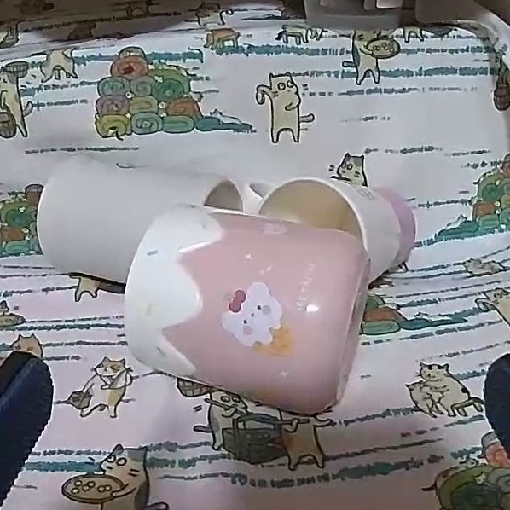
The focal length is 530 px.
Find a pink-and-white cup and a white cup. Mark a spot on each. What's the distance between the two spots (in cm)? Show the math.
Pink-and-white cup: at (243, 304), depth: about 20.0 cm
White cup: at (376, 216), depth: about 31.2 cm
Difference in the image plane: about 8.1 cm
Depth difference = 31.2 - 20.0 = 11.2 cm
Straight-line distance = sqrt(difference in the image plane^2 + depth difference^2) = sqrt(8.1^2 + 11.2^2) = 13.8 cm
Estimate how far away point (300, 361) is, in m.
0.193
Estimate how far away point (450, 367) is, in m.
0.256
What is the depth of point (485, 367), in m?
0.252
